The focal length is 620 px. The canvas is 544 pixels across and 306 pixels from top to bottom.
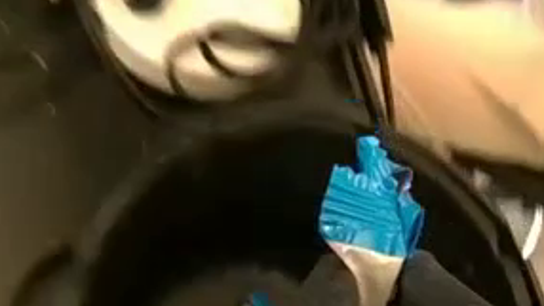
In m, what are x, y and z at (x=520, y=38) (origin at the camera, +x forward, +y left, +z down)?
(0.626, -0.254, -0.116)

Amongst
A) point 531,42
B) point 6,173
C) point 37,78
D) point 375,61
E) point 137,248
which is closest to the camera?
point 137,248

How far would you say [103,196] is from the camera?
32.6 cm

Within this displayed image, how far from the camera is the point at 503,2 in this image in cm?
66.4

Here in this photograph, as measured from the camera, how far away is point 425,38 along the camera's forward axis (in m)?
0.603

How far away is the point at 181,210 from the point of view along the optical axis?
0.800 feet

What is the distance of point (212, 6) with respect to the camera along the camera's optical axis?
354 millimetres

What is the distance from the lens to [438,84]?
61.2cm

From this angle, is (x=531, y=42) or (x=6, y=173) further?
(x=531, y=42)

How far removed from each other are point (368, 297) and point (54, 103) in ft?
0.941

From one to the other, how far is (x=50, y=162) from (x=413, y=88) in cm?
39.2

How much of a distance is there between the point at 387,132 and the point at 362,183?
0.129 meters

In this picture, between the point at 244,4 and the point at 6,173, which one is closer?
the point at 6,173

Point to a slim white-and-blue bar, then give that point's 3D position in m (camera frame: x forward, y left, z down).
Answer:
[369,240], at (0.101, -0.016, 0.015)

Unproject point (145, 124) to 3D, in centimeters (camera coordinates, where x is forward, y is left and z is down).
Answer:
(35.0, 7.1, -1.6)

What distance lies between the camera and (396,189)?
0.110 metres

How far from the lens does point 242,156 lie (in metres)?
0.228

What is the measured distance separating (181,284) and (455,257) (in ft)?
0.458
